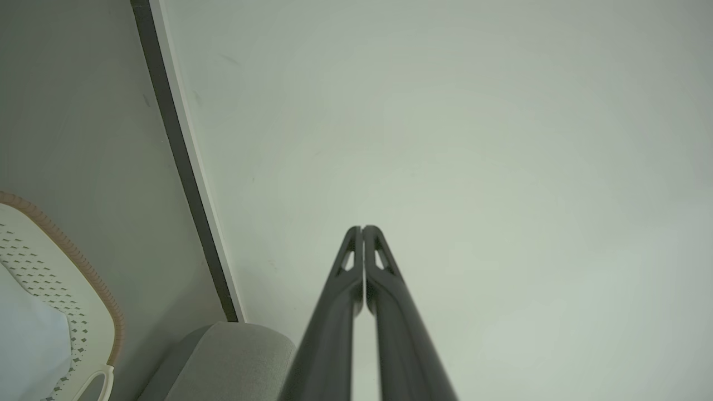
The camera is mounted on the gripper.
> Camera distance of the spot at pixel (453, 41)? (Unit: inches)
21.3 in.
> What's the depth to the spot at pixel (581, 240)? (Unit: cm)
73.3 cm.
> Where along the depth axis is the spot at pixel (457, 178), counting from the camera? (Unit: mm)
678 mm.
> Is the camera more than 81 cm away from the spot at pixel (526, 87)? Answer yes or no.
No.
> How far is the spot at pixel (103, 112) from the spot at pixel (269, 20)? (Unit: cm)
36.3 cm.
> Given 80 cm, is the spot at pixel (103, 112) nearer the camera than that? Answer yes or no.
Yes.
